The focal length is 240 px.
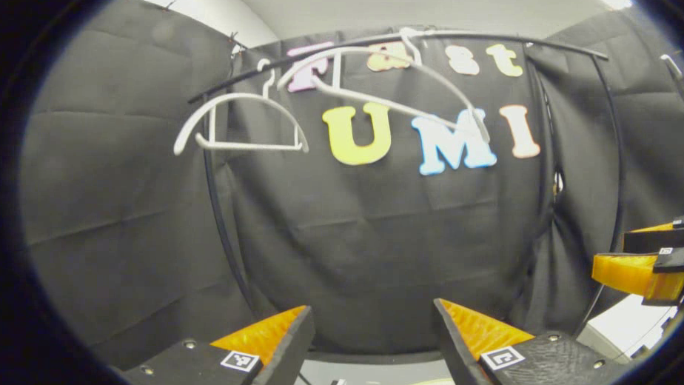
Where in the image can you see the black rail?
(484,35)

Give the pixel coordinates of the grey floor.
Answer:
[354, 377]

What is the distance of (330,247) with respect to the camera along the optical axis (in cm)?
68.4

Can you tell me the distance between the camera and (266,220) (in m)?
0.702

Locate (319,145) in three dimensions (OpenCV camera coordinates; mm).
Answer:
(-66, -150, 655)

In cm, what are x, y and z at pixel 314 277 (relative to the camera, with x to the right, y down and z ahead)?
(-9.3, 30.2, 70.3)

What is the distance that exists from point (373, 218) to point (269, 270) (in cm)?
39.9

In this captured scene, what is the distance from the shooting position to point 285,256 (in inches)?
27.93

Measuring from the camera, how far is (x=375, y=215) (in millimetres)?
661

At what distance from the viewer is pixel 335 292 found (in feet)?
2.309

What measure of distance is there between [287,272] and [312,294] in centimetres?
11.8

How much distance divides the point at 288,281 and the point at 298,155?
45.6 centimetres

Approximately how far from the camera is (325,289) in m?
0.705

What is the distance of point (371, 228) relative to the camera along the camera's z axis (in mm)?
663

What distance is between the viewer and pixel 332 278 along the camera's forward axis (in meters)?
0.698
